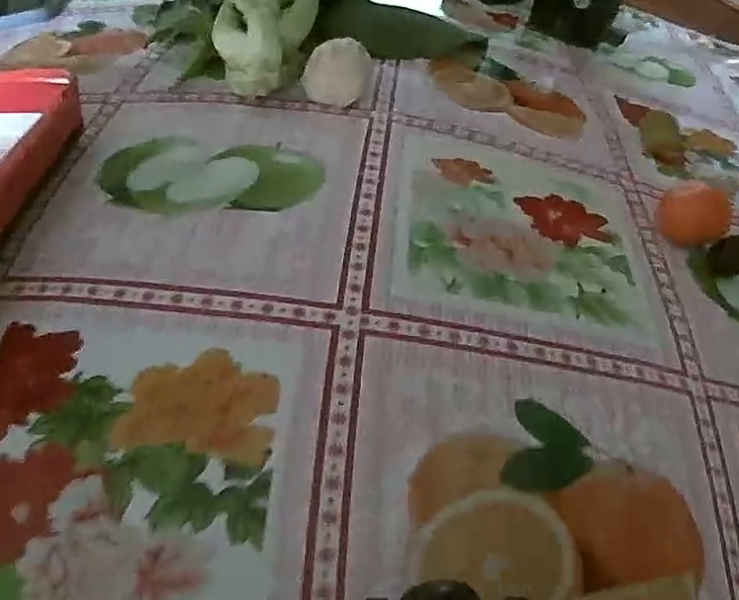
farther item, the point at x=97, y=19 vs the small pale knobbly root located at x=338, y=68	The point at x=97, y=19
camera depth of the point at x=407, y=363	17.1 centimetres
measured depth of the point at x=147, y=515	13.0 centimetres
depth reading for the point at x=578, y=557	13.8 centimetres
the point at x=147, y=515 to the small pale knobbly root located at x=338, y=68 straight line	19.4 centimetres
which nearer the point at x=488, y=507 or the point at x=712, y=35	The point at x=488, y=507
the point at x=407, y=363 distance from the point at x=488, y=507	4.7 centimetres
